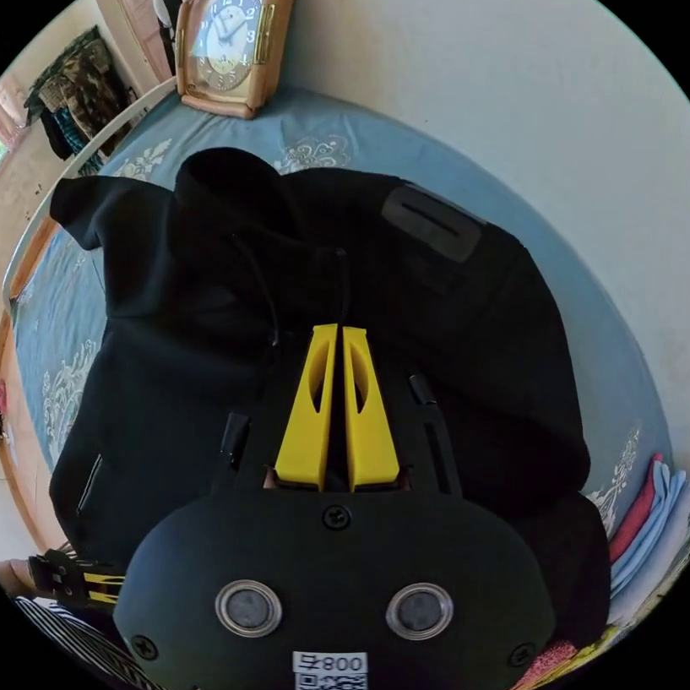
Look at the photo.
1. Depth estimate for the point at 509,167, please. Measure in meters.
The range from the camera to the point at 509,167 is 0.235 m.
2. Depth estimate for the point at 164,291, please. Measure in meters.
The range from the camera to the point at 164,291 is 0.202 m.
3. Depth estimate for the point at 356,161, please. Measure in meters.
The range from the camera to the point at 356,161 is 0.262 m.
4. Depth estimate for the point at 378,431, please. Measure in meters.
The range from the camera to the point at 378,431 is 0.072 m.
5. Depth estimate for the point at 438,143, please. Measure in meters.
The range from the camera to the point at 438,143 is 0.269 m.
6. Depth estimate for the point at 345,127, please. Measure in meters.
The range from the camera to the point at 345,127 is 0.272 m.
